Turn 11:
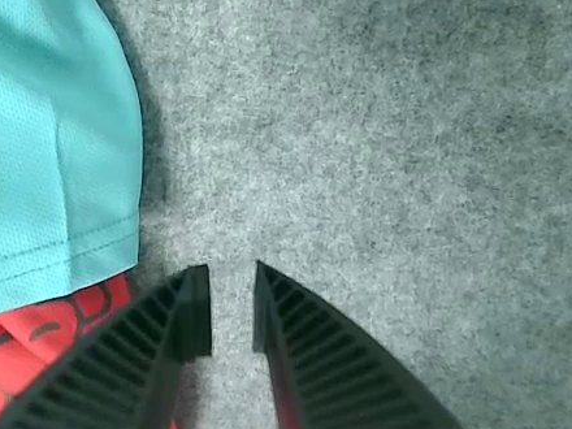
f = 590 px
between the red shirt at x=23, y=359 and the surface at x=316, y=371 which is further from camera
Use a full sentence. In this photo, of the red shirt at x=23, y=359 and the surface at x=316, y=371, the more distant one is the red shirt at x=23, y=359.
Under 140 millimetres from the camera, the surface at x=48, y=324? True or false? False.
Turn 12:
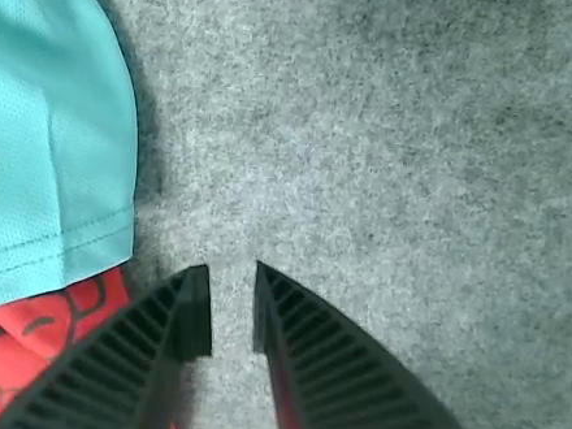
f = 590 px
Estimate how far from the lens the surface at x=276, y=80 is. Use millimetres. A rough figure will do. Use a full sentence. The surface at x=276, y=80 has a depth from the camera of 227 millimetres.
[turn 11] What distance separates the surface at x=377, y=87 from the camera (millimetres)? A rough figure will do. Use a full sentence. By my estimate, the surface at x=377, y=87 is 232 millimetres from the camera.
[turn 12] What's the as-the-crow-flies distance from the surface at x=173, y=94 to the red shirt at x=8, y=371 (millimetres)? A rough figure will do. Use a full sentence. The vector from the surface at x=173, y=94 to the red shirt at x=8, y=371 has a length of 117 millimetres.
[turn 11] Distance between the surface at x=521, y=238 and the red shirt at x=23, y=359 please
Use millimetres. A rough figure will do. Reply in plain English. Straight-line distance, the surface at x=521, y=238 to the red shirt at x=23, y=359: 196 millimetres.
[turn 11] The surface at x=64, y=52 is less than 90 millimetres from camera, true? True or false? False.
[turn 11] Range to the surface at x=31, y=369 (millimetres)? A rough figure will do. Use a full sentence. In camera coordinates, the surface at x=31, y=369 has a depth of 201 millimetres.
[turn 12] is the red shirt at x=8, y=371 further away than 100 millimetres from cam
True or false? True.
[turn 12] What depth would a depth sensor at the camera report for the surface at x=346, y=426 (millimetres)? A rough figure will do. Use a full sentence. The depth of the surface at x=346, y=426 is 87 millimetres.
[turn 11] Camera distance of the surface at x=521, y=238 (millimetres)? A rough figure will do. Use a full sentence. The image puts the surface at x=521, y=238 at a depth of 248 millimetres.
